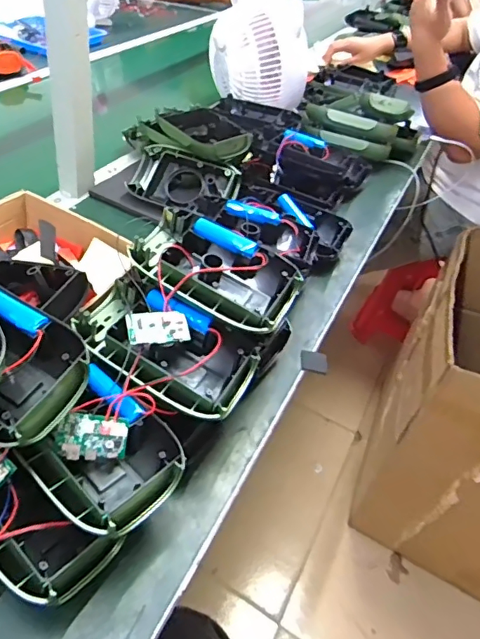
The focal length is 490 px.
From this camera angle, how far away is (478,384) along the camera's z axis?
33.43 inches

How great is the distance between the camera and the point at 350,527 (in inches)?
49.59

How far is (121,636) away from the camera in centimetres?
36.1

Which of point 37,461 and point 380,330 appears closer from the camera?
point 37,461

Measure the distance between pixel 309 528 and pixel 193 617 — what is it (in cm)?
61.5

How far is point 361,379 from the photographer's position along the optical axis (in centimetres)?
158.6

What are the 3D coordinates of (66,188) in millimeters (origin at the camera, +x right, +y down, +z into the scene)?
(-265, -201, 698)

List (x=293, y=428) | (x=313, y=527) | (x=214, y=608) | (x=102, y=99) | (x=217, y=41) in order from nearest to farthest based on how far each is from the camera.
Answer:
(x=217, y=41), (x=214, y=608), (x=313, y=527), (x=293, y=428), (x=102, y=99)

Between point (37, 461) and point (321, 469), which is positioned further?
point (321, 469)

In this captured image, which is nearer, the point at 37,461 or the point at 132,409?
the point at 37,461

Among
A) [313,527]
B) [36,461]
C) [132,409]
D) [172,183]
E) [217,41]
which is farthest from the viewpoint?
[313,527]

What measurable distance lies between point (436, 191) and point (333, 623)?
96.4 centimetres

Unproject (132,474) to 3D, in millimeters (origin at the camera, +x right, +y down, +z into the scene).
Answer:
(-85, 116, 392)

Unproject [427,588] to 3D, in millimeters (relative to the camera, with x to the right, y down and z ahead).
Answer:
(373, 539, 1198)

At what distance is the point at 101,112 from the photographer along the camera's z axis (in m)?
1.597

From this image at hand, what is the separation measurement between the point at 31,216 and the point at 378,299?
1220mm

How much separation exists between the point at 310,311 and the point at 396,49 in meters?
1.054

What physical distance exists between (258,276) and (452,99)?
0.761 metres

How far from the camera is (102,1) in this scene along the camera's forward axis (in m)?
1.363

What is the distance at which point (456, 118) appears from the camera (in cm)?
101.7

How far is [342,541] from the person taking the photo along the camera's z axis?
123.7 centimetres

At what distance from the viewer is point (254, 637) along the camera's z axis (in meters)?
1.064

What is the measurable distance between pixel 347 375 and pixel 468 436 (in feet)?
2.189
